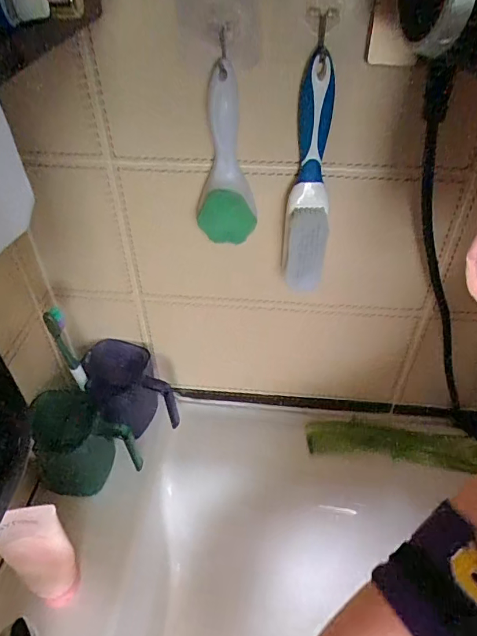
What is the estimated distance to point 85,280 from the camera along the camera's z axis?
1.643ft

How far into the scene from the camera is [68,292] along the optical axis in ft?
1.684

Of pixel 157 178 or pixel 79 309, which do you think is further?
pixel 79 309

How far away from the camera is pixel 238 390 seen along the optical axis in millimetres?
595

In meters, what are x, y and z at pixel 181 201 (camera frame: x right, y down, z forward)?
(-0.052, -0.107, 0.423)

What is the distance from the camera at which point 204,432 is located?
0.569m

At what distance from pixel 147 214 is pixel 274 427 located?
1.028 feet

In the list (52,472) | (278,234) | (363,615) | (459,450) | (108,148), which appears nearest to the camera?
(363,615)

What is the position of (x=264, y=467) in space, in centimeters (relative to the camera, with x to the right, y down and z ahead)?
(3.1, 18.3, 56.5)

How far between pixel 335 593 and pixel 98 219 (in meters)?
0.495

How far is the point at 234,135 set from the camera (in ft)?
1.199

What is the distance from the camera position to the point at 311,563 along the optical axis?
55.0cm

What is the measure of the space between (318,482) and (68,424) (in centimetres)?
30.1

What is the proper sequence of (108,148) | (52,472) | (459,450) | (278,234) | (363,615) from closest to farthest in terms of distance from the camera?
(363,615) < (108,148) < (278,234) < (52,472) < (459,450)

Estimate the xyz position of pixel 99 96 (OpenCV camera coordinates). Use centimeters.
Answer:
(-11.0, -17.6, 36.8)

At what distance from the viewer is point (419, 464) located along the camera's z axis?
55.5 cm

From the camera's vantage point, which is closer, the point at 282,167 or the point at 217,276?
the point at 282,167

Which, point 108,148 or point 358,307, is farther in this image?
point 358,307

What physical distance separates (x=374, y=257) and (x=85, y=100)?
287 millimetres

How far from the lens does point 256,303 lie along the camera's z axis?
1.607 ft

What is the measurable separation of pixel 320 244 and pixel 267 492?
1.059ft

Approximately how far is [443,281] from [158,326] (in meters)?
0.305

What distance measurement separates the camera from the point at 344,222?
1.381ft
